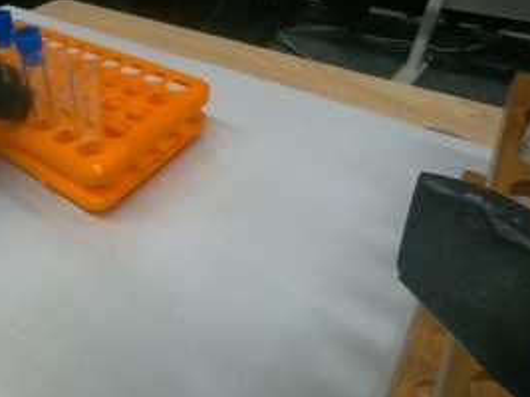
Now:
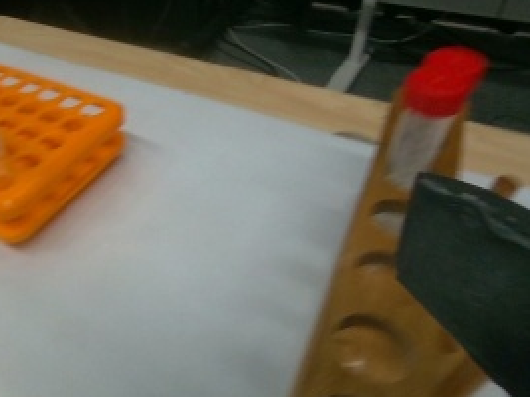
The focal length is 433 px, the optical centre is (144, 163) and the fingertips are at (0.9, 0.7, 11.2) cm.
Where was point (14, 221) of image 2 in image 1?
[100, 188]
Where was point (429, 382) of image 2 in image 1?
out of view
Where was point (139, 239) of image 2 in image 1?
[221, 216]
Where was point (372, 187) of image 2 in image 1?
[503, 168]
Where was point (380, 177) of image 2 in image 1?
[513, 158]
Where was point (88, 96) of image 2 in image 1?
[173, 72]
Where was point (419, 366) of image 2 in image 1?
out of view
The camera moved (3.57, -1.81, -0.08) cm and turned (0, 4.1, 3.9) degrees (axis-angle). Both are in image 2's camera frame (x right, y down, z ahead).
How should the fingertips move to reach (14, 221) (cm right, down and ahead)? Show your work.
Match in image 1: (100, 188)
Lens distortion: small
Without the rotation = (100, 188) rotated by (0, -4.1, -3.9) degrees = (70, 192)
Shift in x = 70 - 14 = 56 px
Pixels from centre = 70 - 144 = -74 px
Depth = (focal length · move right - pixels from centre · move ahead) / shift = (433 · 3.57 - (-74) · (-0.08)) / 56 = (1545.81 - 5.92) / 56 = 1539.89 / 56 = 27.5 cm
Right of the camera = (x - centre x) · depth / focal length = (14 - 144) · 27.5 / 433 = -8.3 cm
Down from the camera = (y - centre y) · depth / focal length = (221 - 163) · 27.5 / 433 = 3.7 cm
Offset = (right, down, depth) - fingertips = (-8.3, 3.7, 27.5) - (0.9, 0.7, 11.2) = (-9.2, 3.0, 16.3) cm
Between the fingers? no
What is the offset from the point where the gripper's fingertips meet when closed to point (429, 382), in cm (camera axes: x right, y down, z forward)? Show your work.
Match in image 1: out of view, so can't triangulate
Depth ≈ 12.6 cm
Right of the camera = (x - centre x) · depth / focal length = (429 - 144) · 12.6 / 433 = 8.3 cm
Down from the camera = (y - centre y) · depth / focal length = (382 - 163) · 12.6 / 433 = 6.4 cm
Offset = (right, down, depth) - fingertips = (8.3, 6.4, 12.6) - (0.9, 0.7, 11.2) = (7.4, 5.7, 1.4) cm
Between the fingers? no
